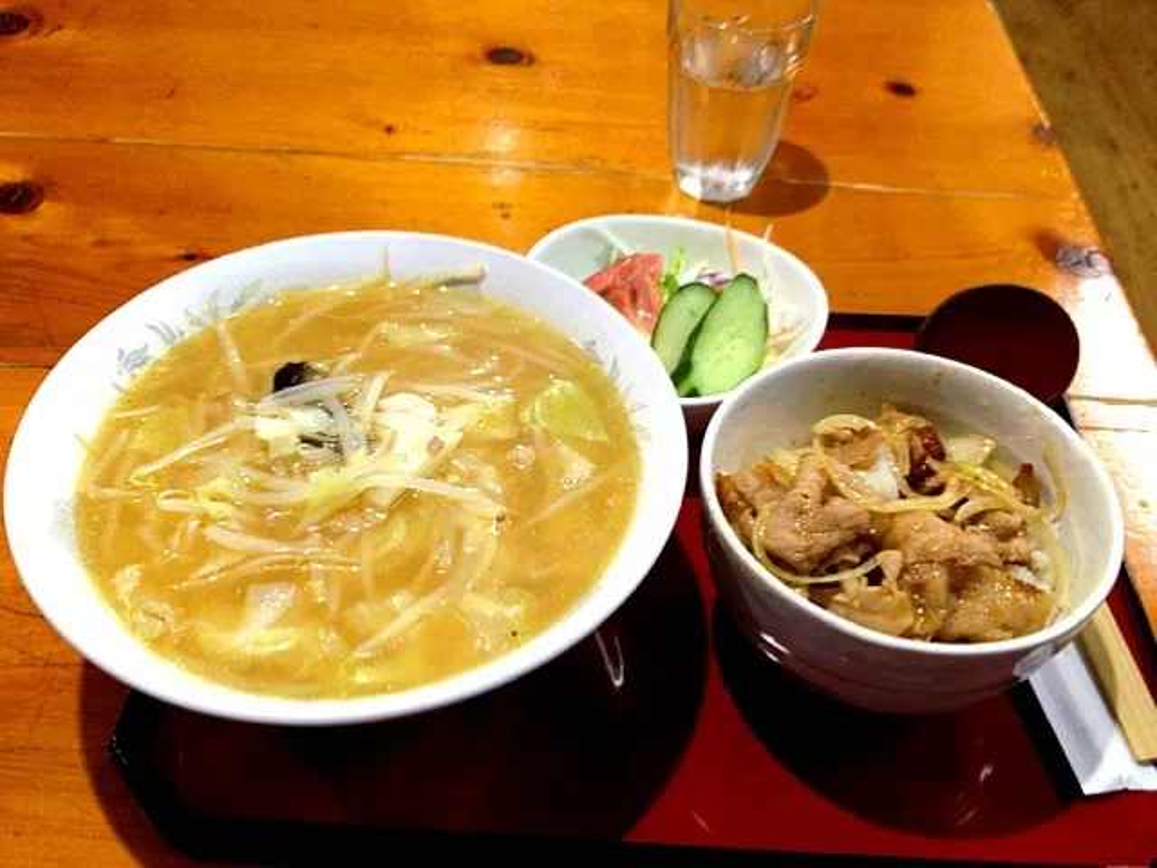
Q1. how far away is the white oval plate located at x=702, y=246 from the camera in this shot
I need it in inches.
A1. 23.6 in

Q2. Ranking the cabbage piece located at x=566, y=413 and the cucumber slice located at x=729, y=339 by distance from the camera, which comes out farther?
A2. The cucumber slice

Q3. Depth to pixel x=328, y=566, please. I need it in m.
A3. 0.418 m

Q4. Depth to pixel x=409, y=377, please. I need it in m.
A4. 0.474 m

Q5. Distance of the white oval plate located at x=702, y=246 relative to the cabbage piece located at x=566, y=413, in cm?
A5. 16.6 cm

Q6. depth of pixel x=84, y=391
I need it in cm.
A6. 44.0 cm

